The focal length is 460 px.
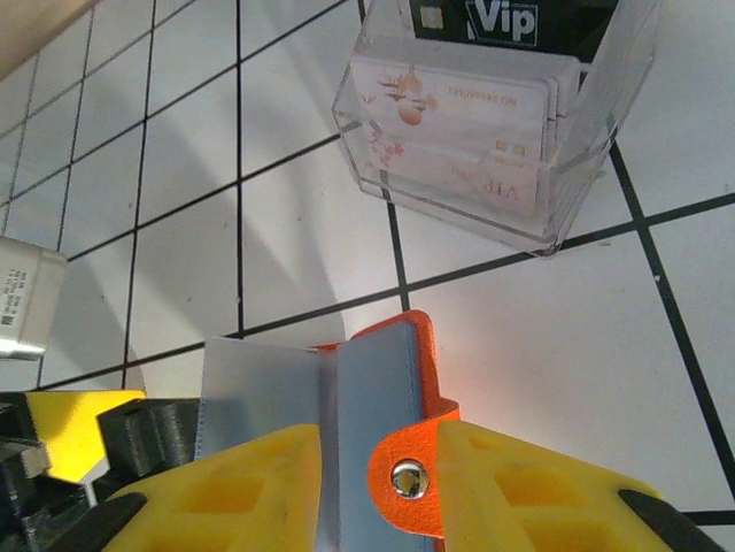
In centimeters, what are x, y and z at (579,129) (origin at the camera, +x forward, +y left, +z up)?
(15.8, -7.4, 5.3)

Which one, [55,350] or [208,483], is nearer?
[208,483]

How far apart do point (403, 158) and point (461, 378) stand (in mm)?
104

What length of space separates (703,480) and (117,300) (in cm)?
33.5

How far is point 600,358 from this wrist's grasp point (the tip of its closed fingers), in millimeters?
111

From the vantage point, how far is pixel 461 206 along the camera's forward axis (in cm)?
20.3

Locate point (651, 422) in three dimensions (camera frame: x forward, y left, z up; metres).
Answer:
(0.154, -0.097, -0.048)

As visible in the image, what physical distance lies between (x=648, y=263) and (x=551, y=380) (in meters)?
0.056

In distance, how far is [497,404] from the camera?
0.179 m

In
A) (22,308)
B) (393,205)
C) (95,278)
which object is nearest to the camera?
(22,308)

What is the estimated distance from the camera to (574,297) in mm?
176

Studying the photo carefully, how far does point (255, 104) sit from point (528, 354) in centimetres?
23.7

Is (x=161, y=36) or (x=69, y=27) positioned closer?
(x=161, y=36)

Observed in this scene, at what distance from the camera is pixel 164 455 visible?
6.10 inches

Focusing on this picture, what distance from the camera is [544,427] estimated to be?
6.65 inches

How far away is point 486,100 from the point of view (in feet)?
0.524

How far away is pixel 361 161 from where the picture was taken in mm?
243

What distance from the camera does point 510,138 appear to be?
163mm

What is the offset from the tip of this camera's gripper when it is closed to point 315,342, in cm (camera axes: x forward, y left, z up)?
(13.5, 2.8, 0.4)

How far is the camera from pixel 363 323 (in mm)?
217

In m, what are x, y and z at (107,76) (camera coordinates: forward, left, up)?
(0.417, 0.241, 0.189)

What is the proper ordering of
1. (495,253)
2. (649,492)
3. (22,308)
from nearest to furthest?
1. (649,492)
2. (22,308)
3. (495,253)

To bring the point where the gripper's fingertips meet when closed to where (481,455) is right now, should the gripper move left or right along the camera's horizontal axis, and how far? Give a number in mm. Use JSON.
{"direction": "right", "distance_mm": 17}

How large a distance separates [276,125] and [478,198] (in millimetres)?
153

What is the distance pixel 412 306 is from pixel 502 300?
40 millimetres

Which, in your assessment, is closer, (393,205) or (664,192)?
(664,192)

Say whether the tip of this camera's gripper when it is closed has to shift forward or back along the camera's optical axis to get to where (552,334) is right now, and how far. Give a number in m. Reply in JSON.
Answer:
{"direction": "forward", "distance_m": 0.083}
